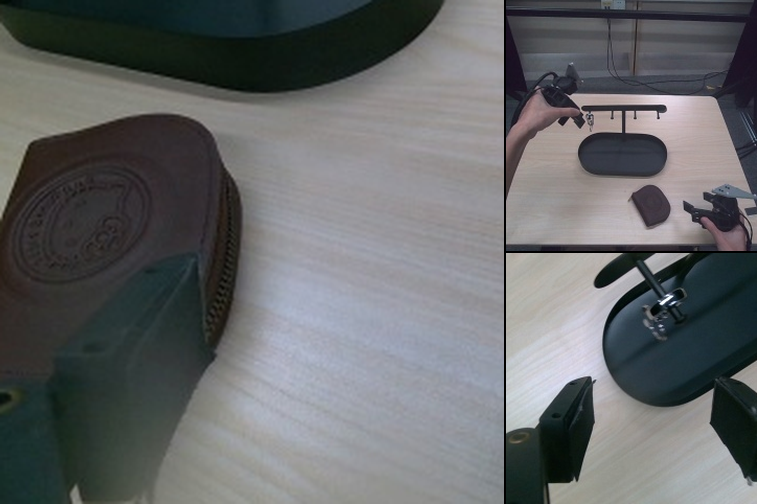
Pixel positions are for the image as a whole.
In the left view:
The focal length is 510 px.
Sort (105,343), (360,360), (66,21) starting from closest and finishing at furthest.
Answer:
(105,343)
(360,360)
(66,21)

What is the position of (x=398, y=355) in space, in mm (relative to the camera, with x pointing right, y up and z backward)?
(45, -32, -150)

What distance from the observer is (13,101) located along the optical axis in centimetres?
29.5

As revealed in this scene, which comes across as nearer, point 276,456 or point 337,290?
point 276,456

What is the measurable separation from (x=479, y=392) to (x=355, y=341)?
0.040 m

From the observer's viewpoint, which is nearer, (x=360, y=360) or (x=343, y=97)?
(x=360, y=360)

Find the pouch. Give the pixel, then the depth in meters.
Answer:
[97, 236], 0.177 meters

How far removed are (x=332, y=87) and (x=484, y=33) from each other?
7.2 cm

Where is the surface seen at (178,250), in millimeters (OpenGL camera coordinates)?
(-22, 0, -163)

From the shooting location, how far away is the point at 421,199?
0.177 m

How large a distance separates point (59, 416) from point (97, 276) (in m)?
0.100

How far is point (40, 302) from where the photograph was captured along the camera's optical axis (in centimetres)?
16.8

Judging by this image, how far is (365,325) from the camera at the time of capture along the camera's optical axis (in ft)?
0.522

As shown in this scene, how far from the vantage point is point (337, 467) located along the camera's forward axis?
0.140 m

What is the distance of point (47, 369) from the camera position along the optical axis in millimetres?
148

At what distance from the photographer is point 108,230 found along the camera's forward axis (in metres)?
0.177

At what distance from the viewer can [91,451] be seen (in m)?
0.071

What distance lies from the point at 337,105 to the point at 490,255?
9.6cm
